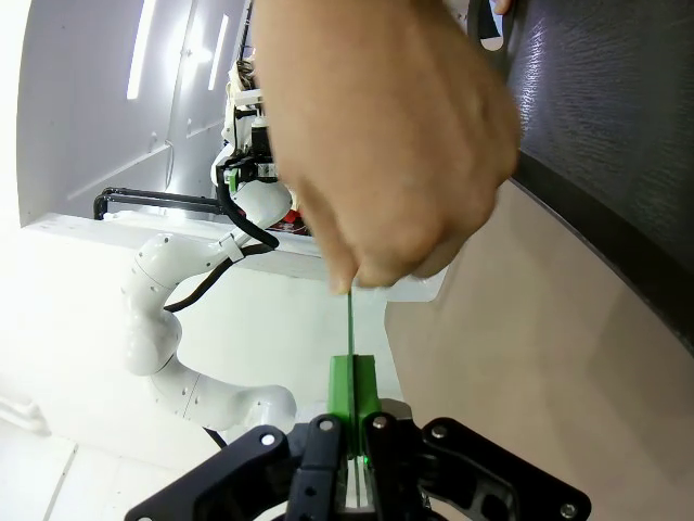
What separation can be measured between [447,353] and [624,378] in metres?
0.308

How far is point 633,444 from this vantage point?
0.193 meters

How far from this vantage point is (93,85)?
6.502ft

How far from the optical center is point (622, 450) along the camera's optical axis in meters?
0.201

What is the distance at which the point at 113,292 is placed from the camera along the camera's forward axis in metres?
1.792

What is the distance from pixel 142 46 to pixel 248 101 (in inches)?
113.53

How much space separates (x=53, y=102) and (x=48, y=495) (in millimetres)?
2649

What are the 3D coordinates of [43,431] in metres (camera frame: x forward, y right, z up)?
(2.276, -2.456, -1.307)

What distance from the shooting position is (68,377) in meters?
2.059

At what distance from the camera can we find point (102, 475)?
2305 mm

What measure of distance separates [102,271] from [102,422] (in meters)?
1.315

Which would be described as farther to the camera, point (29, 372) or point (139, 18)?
point (139, 18)

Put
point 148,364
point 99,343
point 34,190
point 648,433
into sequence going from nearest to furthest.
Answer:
point 648,433, point 148,364, point 34,190, point 99,343

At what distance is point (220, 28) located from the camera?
14.160 ft

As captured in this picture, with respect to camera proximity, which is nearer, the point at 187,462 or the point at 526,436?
the point at 526,436

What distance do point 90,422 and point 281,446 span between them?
3.061 meters

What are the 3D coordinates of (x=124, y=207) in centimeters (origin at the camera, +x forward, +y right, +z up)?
(200.2, -129.9, 35.9)

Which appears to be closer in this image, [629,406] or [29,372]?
[629,406]

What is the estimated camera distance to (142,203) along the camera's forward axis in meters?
1.922

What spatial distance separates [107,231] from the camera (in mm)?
1773

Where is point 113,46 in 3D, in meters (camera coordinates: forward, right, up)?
(2.043, -1.620, 1.544)

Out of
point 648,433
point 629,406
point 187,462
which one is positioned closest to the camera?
point 648,433

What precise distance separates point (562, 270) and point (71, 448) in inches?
136.17
